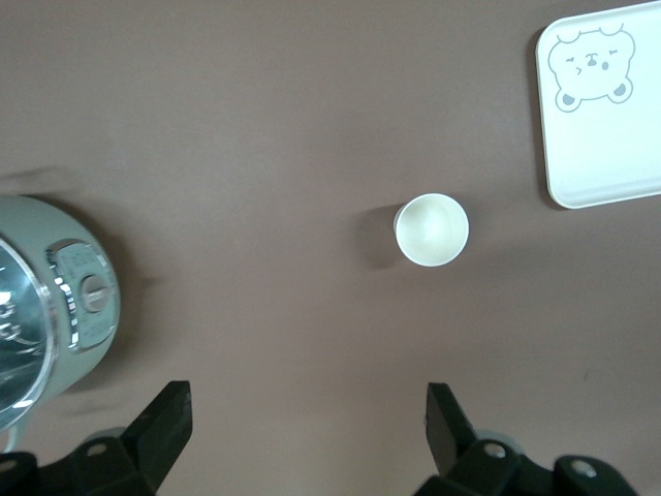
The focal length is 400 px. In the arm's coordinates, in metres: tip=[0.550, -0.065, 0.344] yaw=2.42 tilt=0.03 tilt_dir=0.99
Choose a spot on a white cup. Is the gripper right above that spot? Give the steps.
White cup: pixel (432, 222)
Going straight down, the gripper lands at: (324, 268)
Gap right in the picture ≈ 0.136 m
Gap up in the picture ≈ 0.056 m
Picture right, in the arm's axes = (cos(yaw), sin(yaw)) = (cos(2.42), sin(2.42)) = (-0.751, 0.661)
Picture up, in the arm's axes = (-sin(yaw), cos(yaw)) = (-0.661, -0.751)
Move = gap right * picture right + gap up * picture up = 0.136 * (-0.751, 0.661) + 0.056 * (-0.661, -0.751) = (-0.139, 0.048) m
Goal = tip + move = (0.550, -0.065) + (-0.139, 0.048) = (0.411, -0.017) m
Distance to move = sqrt((-0.139)^2 + 0.048^2) = 0.147 m
Lined up (within 0.02 m)? 0.147 >= 0.02, so no
